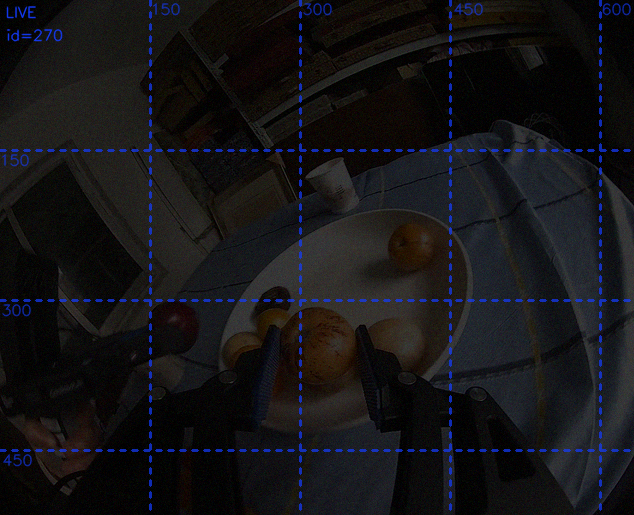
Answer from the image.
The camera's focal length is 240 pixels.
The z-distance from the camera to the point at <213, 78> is 103.2 cm.
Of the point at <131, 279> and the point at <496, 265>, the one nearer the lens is the point at <496, 265>.
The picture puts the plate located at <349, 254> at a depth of 29.7 cm.
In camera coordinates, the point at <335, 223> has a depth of 31.6 cm.
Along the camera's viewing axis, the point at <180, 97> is 111.0 cm out.
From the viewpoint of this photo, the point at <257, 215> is 142.5 cm away.
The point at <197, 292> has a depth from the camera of 51.8 cm.
